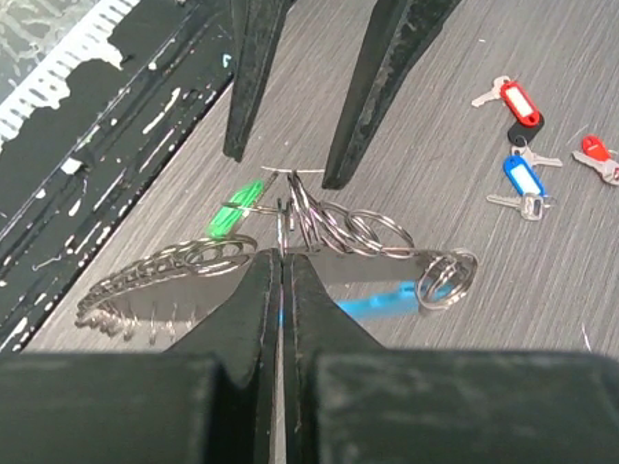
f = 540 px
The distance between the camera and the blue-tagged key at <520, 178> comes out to 49 cm.
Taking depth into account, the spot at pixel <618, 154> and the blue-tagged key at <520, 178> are 12 cm apart.
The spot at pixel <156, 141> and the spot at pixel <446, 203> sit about 25 cm from each other.
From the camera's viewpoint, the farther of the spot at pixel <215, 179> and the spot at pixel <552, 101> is the spot at pixel <552, 101>.
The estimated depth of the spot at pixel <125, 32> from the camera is 44 cm.
